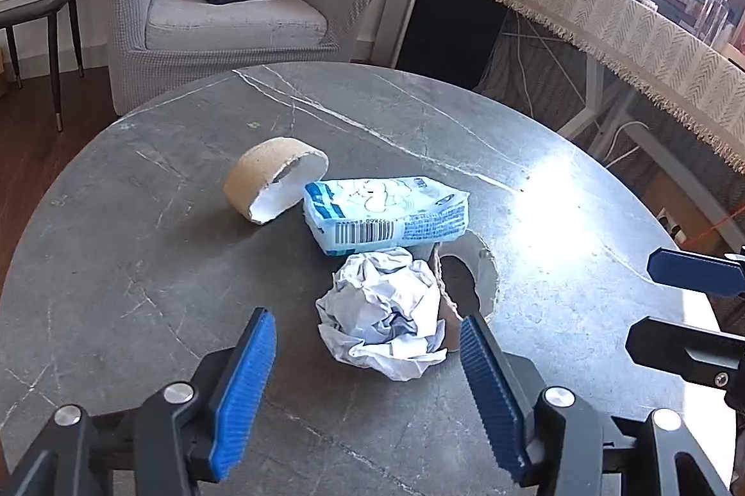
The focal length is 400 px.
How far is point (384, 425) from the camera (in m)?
0.14
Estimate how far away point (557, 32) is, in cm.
85.4
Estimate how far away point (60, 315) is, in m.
0.13
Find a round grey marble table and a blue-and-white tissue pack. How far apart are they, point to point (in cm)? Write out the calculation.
Round grey marble table: pixel (176, 256), depth ≈ 17.0 cm
Blue-and-white tissue pack: pixel (385, 216), depth ≈ 17.4 cm
Gap across the image ≈ 9.9 cm
Depth gap = 17.4 - 17.0 = 0.4 cm
Total distance = √(gap across the image² + depth gap²) = √(9.9² + 0.4²) = 9.9 cm
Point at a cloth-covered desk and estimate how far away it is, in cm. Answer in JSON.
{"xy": [626, 31], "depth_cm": 67.5}
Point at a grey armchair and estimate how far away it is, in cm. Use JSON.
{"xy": [230, 25], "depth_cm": 84.4}
